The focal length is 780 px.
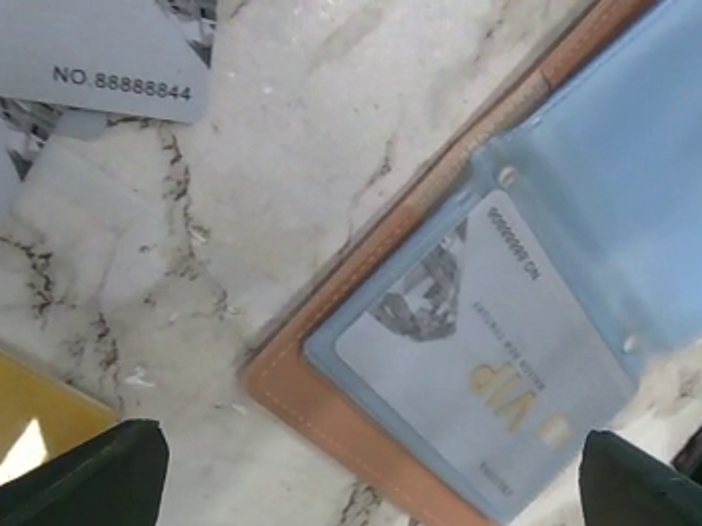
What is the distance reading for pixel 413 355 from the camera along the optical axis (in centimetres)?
18.8

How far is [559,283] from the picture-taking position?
0.20 metres

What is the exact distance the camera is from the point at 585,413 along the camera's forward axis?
0.22 meters

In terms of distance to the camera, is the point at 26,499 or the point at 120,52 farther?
the point at 120,52

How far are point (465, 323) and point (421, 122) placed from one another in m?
0.05

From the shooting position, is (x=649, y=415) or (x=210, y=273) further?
(x=649, y=415)

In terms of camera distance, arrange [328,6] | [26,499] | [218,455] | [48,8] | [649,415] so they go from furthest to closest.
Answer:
1. [649,415]
2. [218,455]
3. [328,6]
4. [48,8]
5. [26,499]

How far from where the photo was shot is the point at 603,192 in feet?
0.64

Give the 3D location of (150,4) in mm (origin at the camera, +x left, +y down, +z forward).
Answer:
(37, -47, 152)

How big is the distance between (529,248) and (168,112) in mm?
89

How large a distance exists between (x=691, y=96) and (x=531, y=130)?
1.65 inches

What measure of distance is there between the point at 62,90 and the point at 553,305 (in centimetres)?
12.4

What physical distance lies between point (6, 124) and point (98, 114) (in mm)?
16

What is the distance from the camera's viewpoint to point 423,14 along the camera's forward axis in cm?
17.5

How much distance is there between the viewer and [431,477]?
209mm

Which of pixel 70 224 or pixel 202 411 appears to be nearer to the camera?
pixel 70 224

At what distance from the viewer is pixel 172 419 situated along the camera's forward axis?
0.604 ft

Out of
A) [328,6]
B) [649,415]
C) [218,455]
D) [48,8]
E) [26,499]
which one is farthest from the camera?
[649,415]

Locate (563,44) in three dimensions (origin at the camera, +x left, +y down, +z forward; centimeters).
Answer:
(-5.0, -5.1, 18.7)

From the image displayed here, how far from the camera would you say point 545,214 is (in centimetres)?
19.4

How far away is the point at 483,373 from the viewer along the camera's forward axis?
0.20 meters

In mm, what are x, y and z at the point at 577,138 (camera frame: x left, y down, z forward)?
(-54, -29, 186)
